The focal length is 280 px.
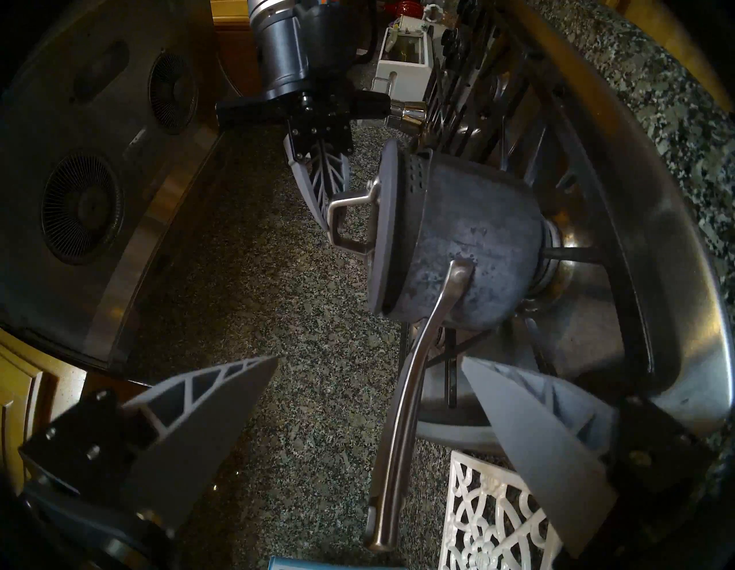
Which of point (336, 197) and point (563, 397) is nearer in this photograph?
point (563, 397)

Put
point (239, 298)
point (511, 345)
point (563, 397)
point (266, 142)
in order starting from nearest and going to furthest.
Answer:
point (563, 397)
point (511, 345)
point (239, 298)
point (266, 142)

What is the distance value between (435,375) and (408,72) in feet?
2.960

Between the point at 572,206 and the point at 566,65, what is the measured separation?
0.137m

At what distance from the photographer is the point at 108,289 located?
50.5cm

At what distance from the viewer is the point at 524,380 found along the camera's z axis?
8.9 cm

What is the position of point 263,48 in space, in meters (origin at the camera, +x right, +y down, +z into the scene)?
(-0.079, -0.183, 0.184)

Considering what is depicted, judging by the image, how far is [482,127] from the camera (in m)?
0.377

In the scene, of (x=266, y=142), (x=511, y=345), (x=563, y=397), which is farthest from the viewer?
(x=266, y=142)

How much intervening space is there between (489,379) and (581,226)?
0.611 feet

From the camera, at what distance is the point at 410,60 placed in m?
0.861

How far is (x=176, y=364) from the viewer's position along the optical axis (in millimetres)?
545

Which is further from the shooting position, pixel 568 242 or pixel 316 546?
pixel 316 546

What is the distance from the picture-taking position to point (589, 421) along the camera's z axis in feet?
0.217

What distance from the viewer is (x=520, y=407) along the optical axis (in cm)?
8.2

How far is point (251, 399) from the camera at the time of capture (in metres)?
0.095

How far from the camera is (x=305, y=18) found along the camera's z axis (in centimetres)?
15.2

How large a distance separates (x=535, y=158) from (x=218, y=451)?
279 millimetres

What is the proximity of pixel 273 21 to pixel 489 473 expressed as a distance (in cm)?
40.1

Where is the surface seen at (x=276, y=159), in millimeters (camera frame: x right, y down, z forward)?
(-277, -389, 825)

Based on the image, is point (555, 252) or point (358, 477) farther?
point (358, 477)

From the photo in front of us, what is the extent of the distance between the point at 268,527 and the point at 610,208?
0.666 metres

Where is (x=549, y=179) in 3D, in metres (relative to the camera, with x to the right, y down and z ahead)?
(0.151, -0.088, 0.213)
